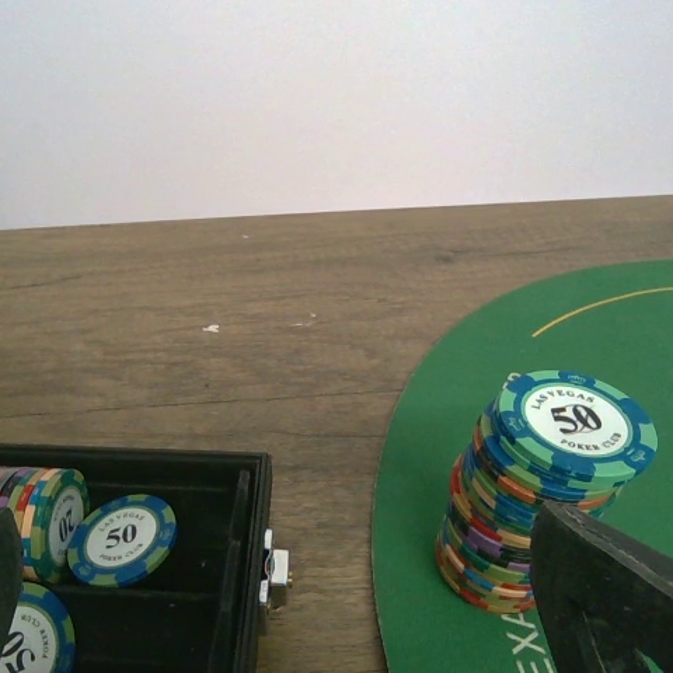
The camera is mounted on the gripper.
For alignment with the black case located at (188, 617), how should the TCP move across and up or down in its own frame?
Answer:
left by 2.7 centimetres, down by 8.3 centimetres
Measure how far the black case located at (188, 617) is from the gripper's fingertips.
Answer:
10.0 centimetres
